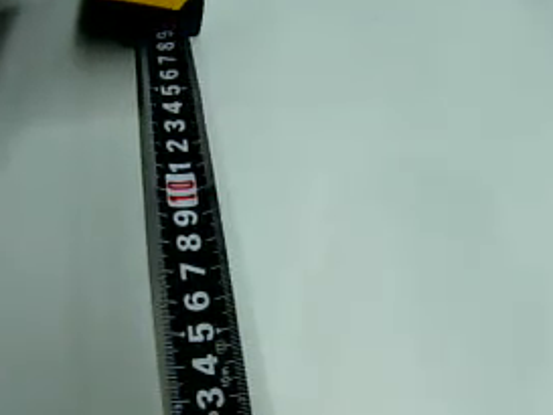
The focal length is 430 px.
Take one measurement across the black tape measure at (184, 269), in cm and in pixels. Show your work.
True size ≈ 2.2 cm
Edge pixels: (153, 274), (225, 264)
Apparent size = sqrt((225 - 153)^2 + (274 - 264)^2) = 73 px
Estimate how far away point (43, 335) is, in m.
0.142
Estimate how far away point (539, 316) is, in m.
0.138
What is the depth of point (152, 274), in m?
0.139
